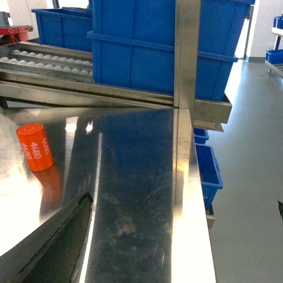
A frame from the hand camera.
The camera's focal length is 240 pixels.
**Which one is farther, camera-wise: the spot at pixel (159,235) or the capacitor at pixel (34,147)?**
capacitor at pixel (34,147)

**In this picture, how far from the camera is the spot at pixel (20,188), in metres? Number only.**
0.434

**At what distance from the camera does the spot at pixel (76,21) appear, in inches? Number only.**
46.7

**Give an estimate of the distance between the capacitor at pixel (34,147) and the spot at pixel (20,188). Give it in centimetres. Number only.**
7.7

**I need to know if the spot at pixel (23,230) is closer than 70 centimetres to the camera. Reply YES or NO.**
YES

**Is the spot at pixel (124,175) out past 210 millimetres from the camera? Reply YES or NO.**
YES

